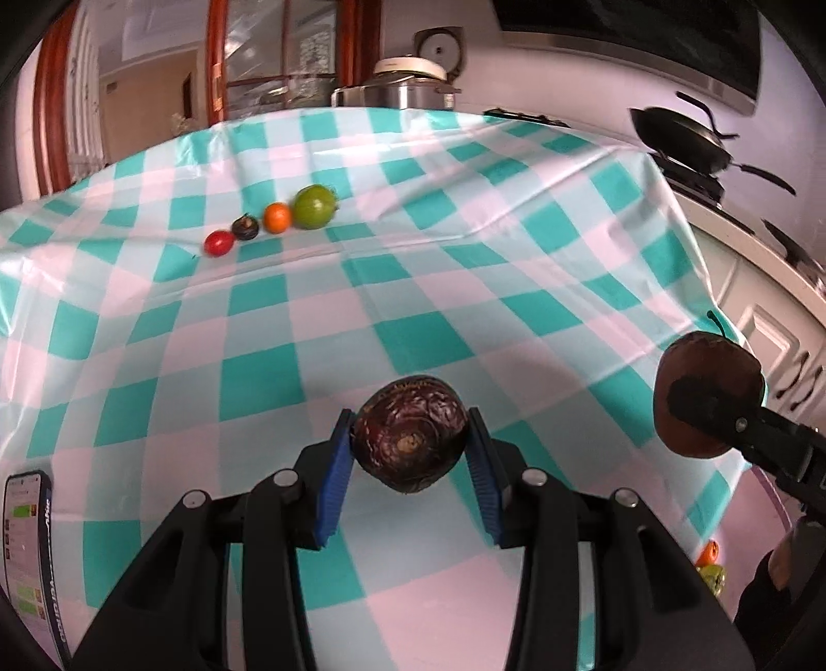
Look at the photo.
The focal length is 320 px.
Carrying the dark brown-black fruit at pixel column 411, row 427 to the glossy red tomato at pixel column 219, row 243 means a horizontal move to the left in the frame.
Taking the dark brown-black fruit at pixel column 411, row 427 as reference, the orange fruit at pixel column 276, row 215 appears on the left side in the photo.
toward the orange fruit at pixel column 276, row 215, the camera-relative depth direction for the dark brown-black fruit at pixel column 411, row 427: farther
